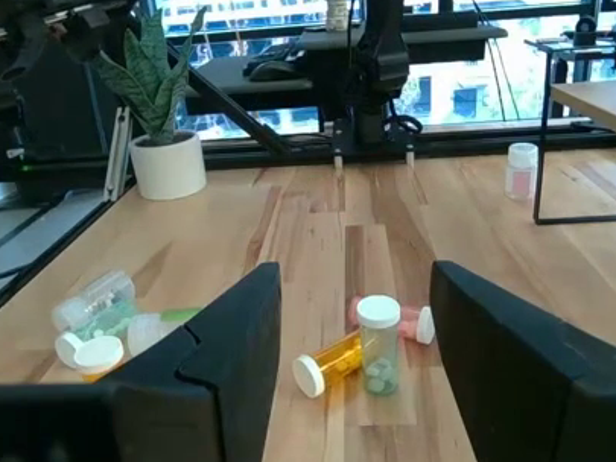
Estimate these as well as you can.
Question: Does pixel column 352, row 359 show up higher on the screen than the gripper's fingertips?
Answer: no

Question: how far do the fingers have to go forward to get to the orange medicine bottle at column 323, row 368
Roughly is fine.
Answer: 7 in

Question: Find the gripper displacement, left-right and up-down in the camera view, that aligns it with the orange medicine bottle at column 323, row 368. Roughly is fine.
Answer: 0 in to the left and 6 in down

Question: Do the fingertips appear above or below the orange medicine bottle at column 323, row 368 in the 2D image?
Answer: above

